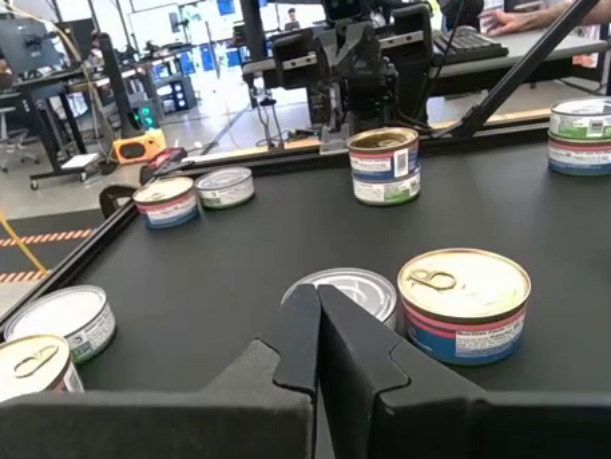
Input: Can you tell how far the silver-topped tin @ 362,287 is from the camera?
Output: About 33.9 centimeters
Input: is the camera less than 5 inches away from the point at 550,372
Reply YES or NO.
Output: NO
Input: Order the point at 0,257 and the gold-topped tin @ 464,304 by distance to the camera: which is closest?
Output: The gold-topped tin @ 464,304
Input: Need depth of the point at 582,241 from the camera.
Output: About 41.3 centimeters
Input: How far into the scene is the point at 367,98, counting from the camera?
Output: About 68.0 centimeters
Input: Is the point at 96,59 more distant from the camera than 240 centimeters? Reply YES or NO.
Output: YES
